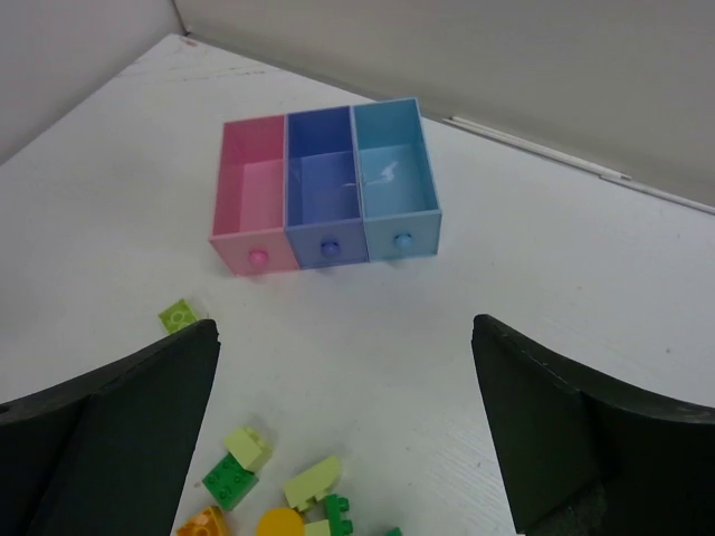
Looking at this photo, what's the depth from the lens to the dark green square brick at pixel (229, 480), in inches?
It's 14.1 in away.
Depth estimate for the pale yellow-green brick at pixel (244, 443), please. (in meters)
I'd estimate 0.363 m.
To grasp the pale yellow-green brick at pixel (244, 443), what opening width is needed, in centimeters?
Something like 2.5 cm.
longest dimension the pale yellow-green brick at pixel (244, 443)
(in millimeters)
I'd say 38 mm.
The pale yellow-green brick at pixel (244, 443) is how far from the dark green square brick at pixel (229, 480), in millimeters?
Roughly 32 mm in a straight line.
